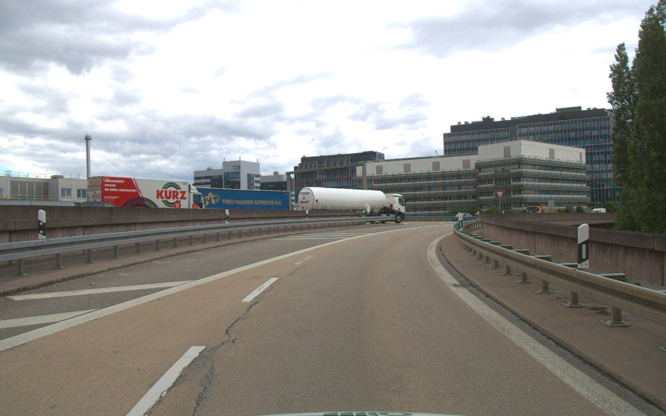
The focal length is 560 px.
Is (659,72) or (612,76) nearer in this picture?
(659,72)

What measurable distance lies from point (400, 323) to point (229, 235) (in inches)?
778

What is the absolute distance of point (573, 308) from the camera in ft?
26.7

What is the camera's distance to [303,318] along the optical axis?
7.85 meters

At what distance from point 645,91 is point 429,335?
103 feet

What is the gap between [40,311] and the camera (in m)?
7.90

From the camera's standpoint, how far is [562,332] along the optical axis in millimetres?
6752

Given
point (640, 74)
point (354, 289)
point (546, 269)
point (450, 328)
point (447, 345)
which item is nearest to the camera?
point (447, 345)

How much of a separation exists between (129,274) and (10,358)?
6.86 m

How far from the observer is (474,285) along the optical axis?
11.4 metres

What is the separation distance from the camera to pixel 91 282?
1076 cm

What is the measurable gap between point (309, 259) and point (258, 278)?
450 cm

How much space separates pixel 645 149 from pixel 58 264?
3054cm

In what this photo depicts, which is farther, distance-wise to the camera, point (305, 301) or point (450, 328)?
point (305, 301)

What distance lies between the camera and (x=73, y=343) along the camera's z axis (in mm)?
6110

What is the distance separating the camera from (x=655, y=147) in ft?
102

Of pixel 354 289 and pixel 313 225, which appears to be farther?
pixel 313 225

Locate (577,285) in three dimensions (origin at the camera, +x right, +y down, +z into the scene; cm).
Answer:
(314, 101, 736)

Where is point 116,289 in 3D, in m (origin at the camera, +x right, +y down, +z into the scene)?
(-3.98, 1.45, 10.02)

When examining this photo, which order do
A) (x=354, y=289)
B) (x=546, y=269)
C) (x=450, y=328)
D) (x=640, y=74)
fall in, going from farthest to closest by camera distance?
(x=640, y=74) > (x=354, y=289) > (x=546, y=269) > (x=450, y=328)

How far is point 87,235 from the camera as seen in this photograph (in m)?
15.2

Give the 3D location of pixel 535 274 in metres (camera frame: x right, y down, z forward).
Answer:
(3.18, 1.08, 9.05)

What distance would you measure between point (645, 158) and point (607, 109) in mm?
12600
